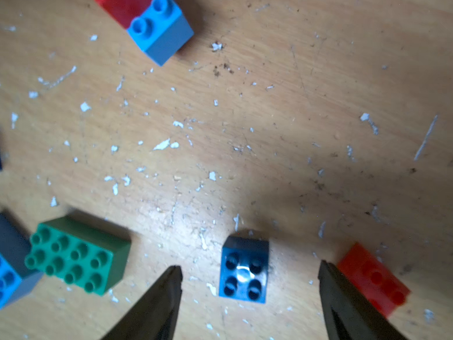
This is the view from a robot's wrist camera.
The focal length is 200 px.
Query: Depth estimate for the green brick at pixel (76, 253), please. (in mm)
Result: 139
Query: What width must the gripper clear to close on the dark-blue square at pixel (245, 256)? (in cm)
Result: 3.0
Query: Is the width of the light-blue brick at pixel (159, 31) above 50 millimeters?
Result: No
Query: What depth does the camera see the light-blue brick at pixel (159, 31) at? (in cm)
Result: 11.2
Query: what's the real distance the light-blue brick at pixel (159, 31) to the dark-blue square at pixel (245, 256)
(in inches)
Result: 5.4
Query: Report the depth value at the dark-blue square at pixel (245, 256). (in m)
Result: 0.127
